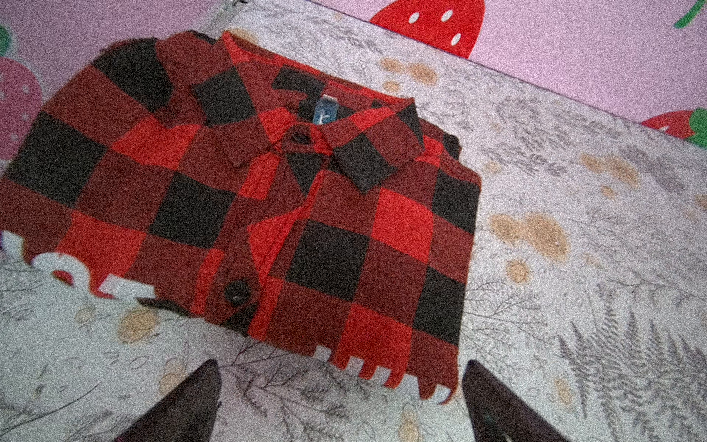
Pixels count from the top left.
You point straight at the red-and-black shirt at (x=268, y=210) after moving 4.3 cm left and 3.3 cm up.
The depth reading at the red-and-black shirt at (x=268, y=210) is 14.4 cm.
